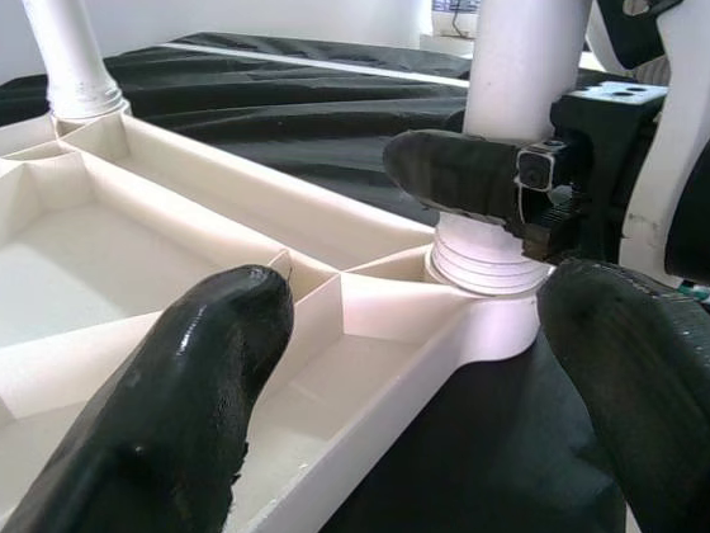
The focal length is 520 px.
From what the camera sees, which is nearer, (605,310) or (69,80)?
(605,310)

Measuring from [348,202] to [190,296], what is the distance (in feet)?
0.672

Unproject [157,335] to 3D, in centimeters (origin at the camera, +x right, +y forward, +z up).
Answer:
(-2.7, 7.0, -0.9)

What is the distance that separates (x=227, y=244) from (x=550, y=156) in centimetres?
18.2

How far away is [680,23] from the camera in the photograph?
0.411 feet

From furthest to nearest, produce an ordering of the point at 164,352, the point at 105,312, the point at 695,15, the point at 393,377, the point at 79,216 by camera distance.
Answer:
1. the point at 79,216
2. the point at 105,312
3. the point at 393,377
4. the point at 695,15
5. the point at 164,352

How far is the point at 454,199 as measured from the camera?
7.49 inches

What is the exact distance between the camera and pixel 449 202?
0.194 meters

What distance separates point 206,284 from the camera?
85 millimetres

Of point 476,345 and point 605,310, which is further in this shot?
point 476,345

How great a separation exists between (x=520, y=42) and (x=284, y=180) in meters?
0.168

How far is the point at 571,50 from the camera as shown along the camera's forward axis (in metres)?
0.173

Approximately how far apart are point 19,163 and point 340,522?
0.996ft

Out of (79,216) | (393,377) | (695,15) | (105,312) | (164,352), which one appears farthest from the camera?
(79,216)

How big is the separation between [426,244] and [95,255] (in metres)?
0.200

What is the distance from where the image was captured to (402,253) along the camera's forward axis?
250 millimetres

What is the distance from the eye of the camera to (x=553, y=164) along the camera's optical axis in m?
0.147

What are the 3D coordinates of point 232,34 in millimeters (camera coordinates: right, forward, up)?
(-196, 822, 371)

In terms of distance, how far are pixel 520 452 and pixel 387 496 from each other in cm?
5.9

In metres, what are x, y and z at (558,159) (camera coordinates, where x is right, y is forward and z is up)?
(0.060, 0.149, 0.032)

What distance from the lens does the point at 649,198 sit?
0.139m

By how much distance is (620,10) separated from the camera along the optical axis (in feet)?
0.453

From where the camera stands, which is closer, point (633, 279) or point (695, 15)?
point (633, 279)
